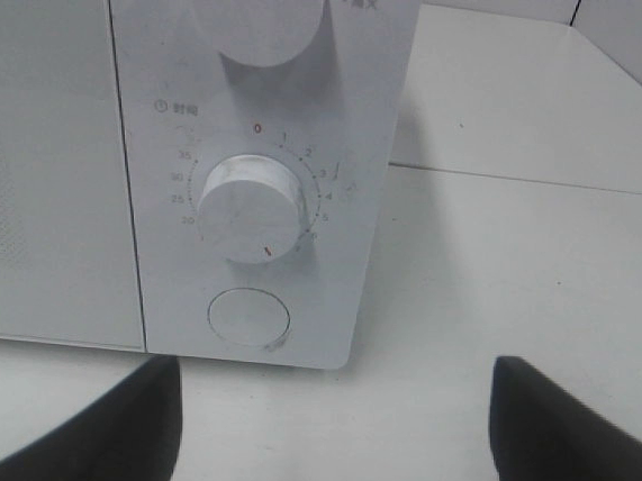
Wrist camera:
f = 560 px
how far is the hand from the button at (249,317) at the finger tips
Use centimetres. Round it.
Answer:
13 cm.
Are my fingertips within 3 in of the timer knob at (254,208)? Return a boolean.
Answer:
false
